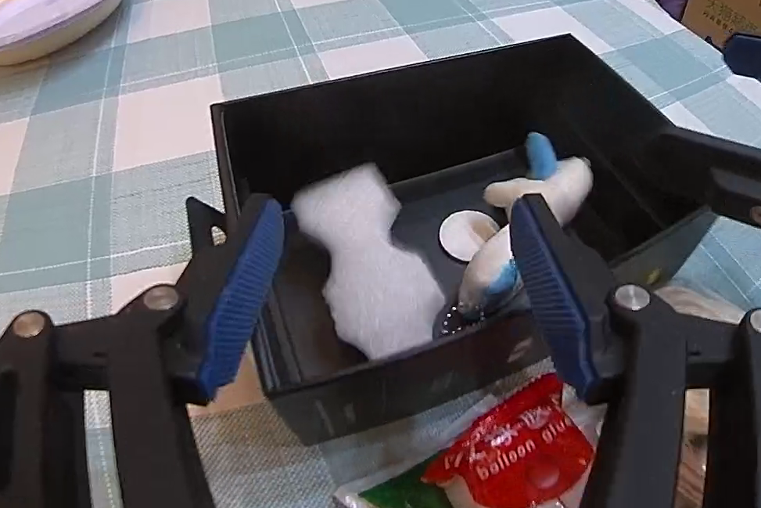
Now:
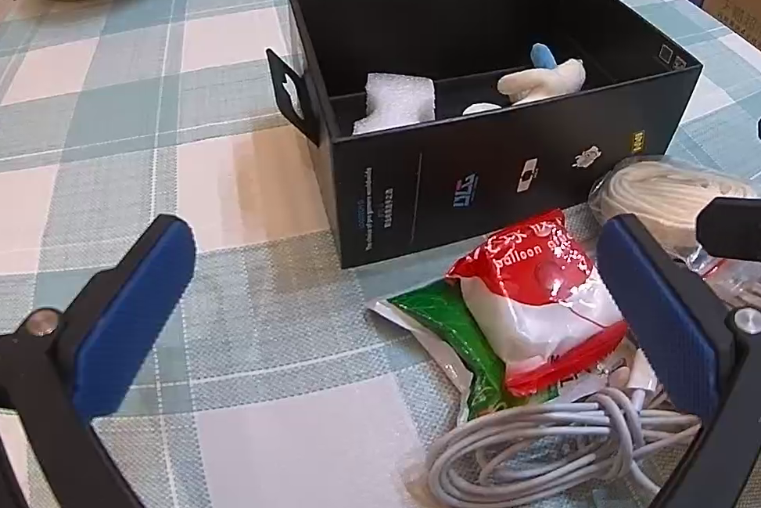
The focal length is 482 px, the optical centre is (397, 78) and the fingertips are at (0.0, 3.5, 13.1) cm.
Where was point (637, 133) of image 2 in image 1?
[653, 271]
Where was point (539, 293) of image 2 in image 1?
[531, 494]
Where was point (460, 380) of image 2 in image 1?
out of view
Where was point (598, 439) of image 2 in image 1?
out of view
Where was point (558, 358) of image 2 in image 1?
out of view
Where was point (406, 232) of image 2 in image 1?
[375, 416]
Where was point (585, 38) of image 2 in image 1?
[591, 127]
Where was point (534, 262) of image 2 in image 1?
[525, 462]
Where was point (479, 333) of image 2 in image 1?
out of view
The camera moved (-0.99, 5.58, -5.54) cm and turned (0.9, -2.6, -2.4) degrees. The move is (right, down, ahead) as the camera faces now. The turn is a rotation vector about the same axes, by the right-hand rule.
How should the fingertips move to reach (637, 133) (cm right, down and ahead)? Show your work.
Match in image 1: (653, 271)
Lens distortion: too large to triangulate
Depth by eye: about 20.7 cm
Right of the camera: about 11.4 cm
Down from the camera: about 2.6 cm
From the fingertips = (right, down, depth) - fingertips = (11.4, 2.6, 20.7) - (0.0, 3.5, 13.1) = (11.4, -0.9, 7.6) cm
Between the fingers? no
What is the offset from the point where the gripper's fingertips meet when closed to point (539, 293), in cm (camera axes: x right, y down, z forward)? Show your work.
Match in image 1: (531, 494)
Lens distortion: too large to triangulate
Depth by eye: about 15.3 cm
Right of the camera: about 5.0 cm
Down from the camera: about 7.6 cm
From the fingertips = (right, down, depth) - fingertips = (5.0, 7.6, 15.3) - (0.0, 3.5, 13.1) = (5.0, 4.1, 2.2) cm
Between the fingers? no
